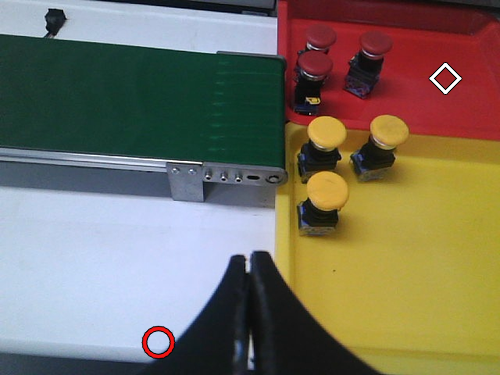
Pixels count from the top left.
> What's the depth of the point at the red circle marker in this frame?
Approx. 0.334 m.
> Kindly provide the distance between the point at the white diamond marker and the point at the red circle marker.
Approx. 0.490 m.
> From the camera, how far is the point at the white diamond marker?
Approx. 0.534 m.
